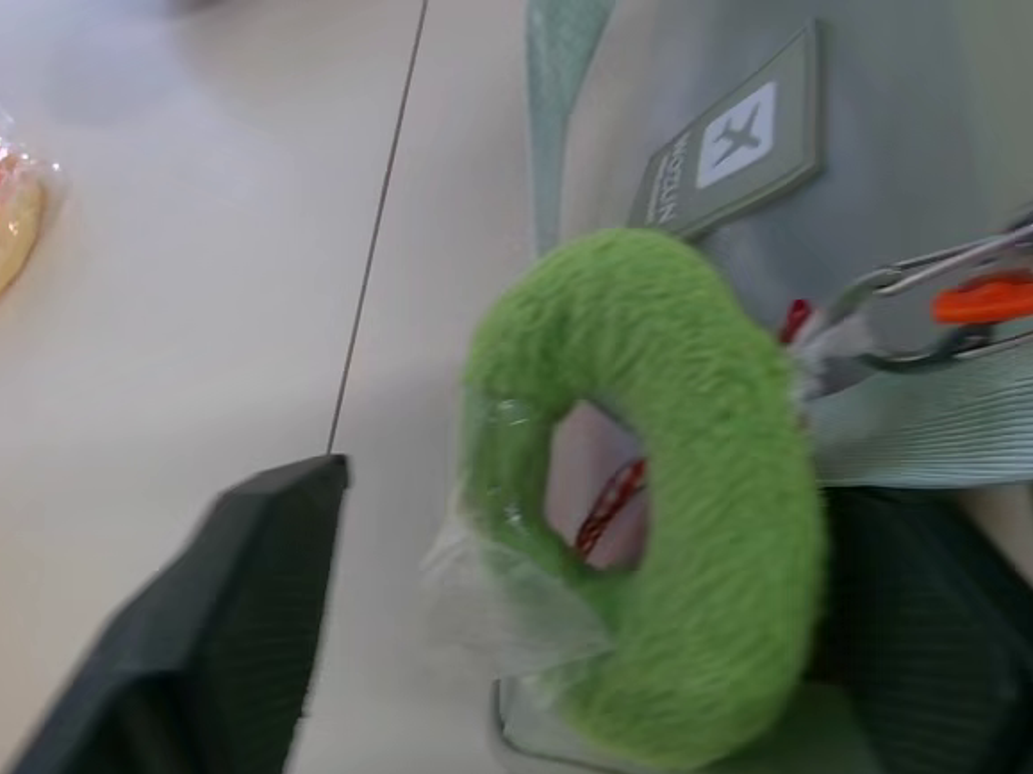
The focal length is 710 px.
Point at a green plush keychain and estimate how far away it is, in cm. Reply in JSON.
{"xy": [627, 325], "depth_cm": 8.3}
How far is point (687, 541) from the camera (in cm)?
7.7
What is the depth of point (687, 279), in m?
0.082
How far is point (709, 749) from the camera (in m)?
0.078
